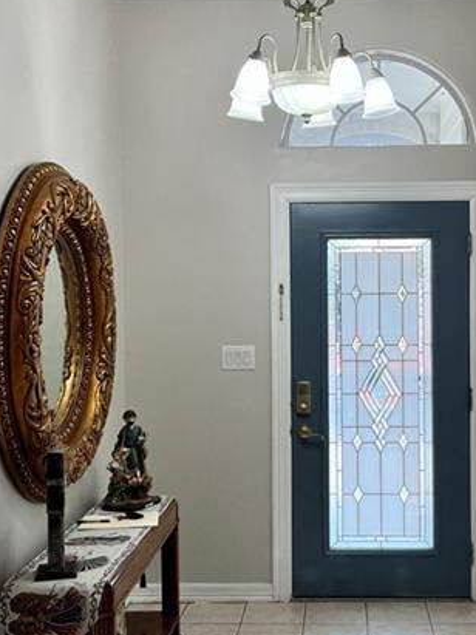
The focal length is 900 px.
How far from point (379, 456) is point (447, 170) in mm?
1438

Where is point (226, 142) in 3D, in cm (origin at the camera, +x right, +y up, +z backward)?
(-5, 86, -446)

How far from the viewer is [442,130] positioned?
441cm

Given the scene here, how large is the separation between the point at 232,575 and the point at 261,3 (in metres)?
2.83

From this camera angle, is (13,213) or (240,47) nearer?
(13,213)

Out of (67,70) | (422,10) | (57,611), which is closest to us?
(57,611)

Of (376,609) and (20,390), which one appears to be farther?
(376,609)

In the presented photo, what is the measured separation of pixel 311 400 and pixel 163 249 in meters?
1.05

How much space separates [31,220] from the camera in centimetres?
300

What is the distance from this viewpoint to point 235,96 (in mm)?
3342

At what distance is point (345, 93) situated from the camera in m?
3.22

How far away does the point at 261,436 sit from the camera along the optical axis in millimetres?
4475

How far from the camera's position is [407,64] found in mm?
4426

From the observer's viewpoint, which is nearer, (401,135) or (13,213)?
(13,213)

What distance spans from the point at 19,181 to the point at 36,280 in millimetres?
333

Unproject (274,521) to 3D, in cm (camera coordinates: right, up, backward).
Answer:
(18, -101, -446)

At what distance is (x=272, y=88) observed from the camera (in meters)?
3.24

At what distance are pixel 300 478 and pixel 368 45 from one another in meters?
2.15

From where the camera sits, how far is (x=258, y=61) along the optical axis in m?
3.29

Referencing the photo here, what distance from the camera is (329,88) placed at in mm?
3176

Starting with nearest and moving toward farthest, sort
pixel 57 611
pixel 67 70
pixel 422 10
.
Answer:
pixel 57 611
pixel 67 70
pixel 422 10

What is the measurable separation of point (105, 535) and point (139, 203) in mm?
1809

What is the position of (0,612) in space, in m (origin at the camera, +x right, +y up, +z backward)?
(-0.69, -0.86, -2.70)
